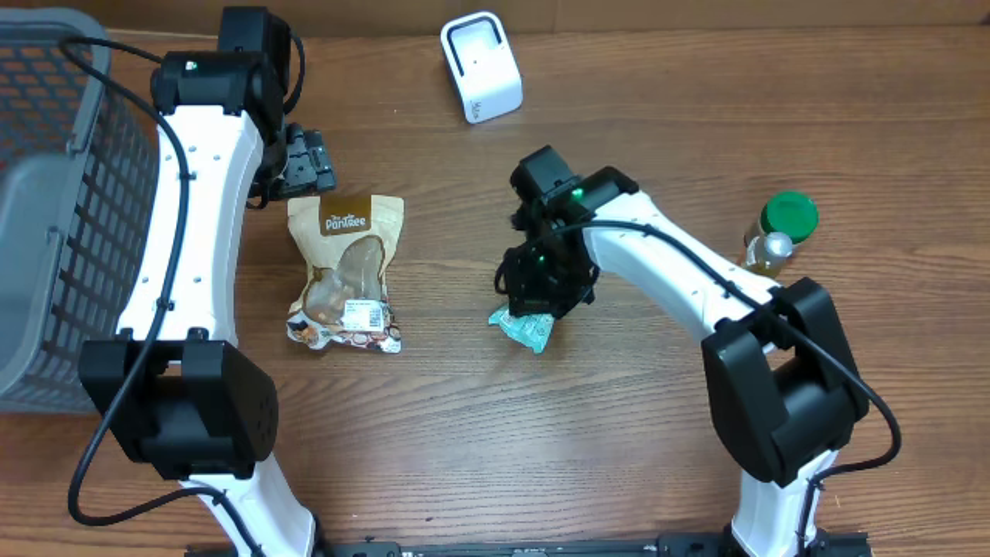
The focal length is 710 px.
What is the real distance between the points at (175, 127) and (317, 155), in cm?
23.8
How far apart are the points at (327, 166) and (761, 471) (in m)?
0.502
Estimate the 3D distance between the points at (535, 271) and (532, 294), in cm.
2.7
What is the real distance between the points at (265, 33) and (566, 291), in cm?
39.7
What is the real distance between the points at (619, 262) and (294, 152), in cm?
34.4
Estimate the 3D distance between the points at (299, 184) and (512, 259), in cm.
24.4
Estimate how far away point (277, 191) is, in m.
0.698
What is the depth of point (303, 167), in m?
0.709
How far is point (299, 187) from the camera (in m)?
0.709
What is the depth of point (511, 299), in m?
0.779
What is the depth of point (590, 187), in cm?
64.1
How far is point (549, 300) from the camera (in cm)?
78.5
